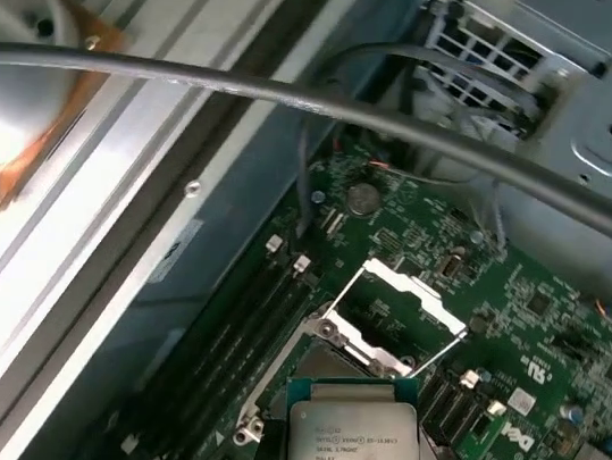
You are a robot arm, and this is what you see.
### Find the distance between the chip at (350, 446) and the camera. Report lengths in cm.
~13.5 cm.

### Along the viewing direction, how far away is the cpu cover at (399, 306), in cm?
~27.5 cm.

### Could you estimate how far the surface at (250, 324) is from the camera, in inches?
~10.8 in.

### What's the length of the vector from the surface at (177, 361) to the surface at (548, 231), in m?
~0.251 m.

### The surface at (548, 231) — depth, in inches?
~11.4 in.

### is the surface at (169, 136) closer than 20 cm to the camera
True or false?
False.

